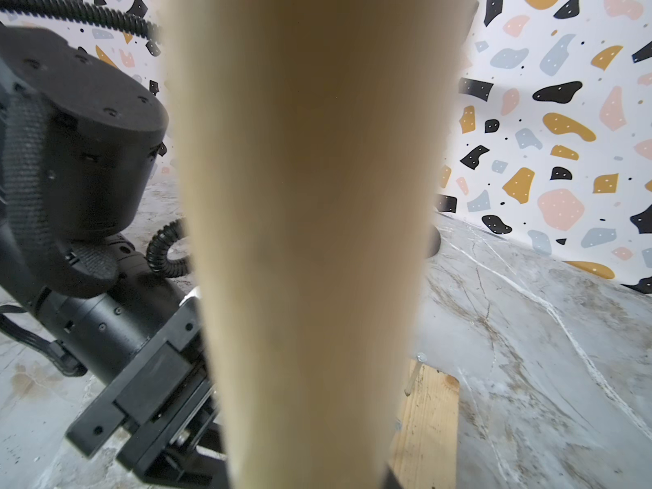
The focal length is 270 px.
Quick one: depth of the point at column 143, row 56, in centimeters?
approximately 55.0 centimetres
For this image, is the camera closer to the point at column 549, row 206 or not, when compared with the point at column 498, row 392?
no
Who is nearer to the camera, the point at column 32, row 193 or the point at column 577, row 334?
the point at column 32, row 193
